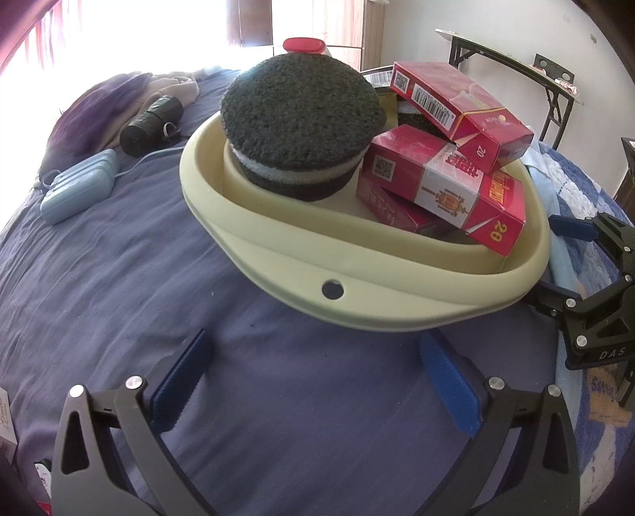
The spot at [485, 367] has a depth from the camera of 0.10 m.
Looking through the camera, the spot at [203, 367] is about 0.10 m away.
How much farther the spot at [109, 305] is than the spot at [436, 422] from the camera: 0.03 m.
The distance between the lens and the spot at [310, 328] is 0.12 m.
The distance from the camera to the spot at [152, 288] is 0.13 m.
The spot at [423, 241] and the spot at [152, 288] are 0.15 m apart.
